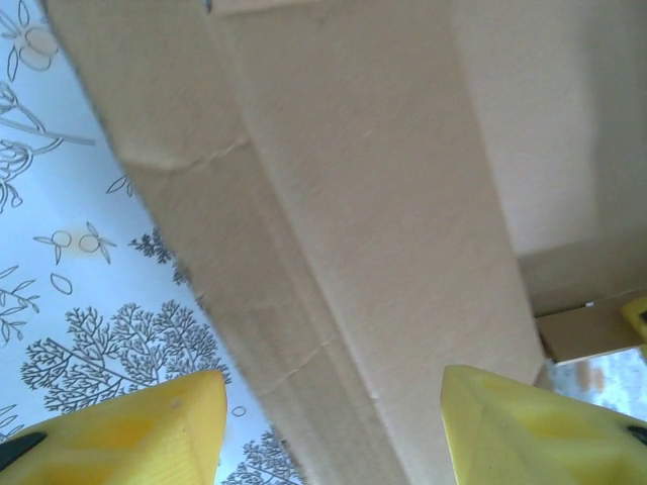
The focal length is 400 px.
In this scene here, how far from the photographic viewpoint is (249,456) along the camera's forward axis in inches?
7.01

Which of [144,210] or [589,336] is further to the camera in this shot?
[589,336]

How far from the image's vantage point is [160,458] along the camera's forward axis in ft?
0.204

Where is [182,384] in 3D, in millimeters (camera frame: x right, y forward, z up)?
(-31, 84, -30)

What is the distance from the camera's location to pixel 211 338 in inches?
6.89

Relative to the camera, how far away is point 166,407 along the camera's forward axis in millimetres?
73

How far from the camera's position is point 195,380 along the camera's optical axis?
0.085 metres

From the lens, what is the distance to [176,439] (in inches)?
2.67

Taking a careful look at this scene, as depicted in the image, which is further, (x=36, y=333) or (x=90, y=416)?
(x=36, y=333)

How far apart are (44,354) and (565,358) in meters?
0.324

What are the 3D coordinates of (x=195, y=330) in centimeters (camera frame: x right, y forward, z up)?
(-5.7, 17.1, -3.8)

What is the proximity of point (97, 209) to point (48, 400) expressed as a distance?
0.071 meters

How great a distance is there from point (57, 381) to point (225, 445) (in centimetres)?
7.3

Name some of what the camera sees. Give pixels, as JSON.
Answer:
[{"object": "cardboard wall", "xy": [364, 222]}]

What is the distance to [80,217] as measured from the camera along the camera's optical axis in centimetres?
15.0

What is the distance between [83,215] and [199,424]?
4.36 inches

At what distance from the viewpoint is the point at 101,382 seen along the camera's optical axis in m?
0.148

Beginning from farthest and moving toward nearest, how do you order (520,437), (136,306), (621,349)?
(621,349), (136,306), (520,437)
